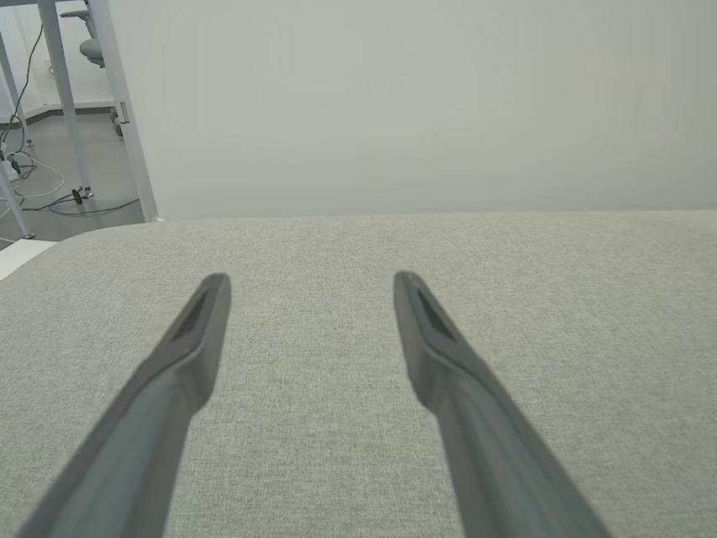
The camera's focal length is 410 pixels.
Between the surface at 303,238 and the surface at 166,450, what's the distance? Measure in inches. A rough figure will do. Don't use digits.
fifteen inches
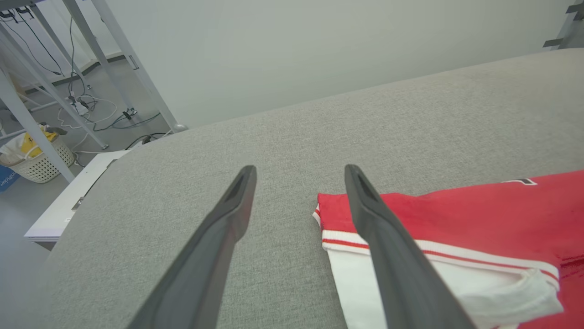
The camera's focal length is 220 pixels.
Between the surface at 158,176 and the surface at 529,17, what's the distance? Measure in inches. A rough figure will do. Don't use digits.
thirty-nine inches
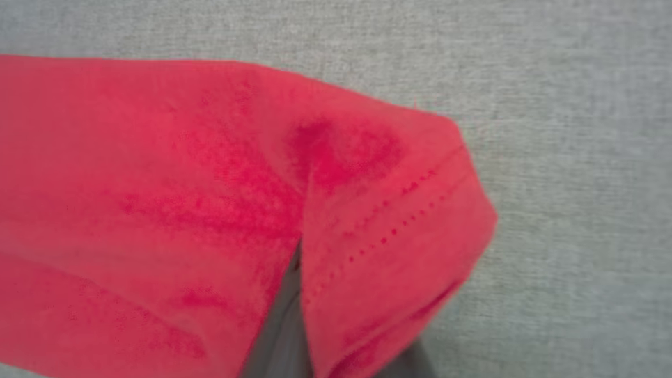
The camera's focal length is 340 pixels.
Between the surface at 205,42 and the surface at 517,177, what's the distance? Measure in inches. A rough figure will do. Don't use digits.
five inches
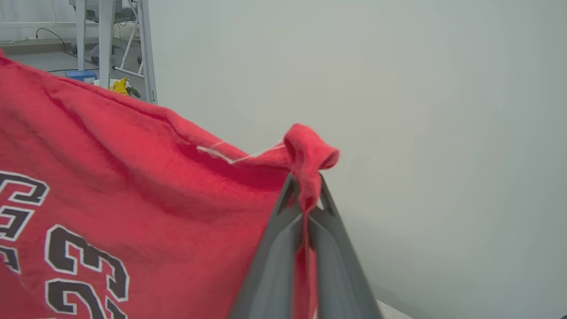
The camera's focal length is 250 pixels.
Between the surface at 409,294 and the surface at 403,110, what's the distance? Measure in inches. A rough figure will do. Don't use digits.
eighteen inches
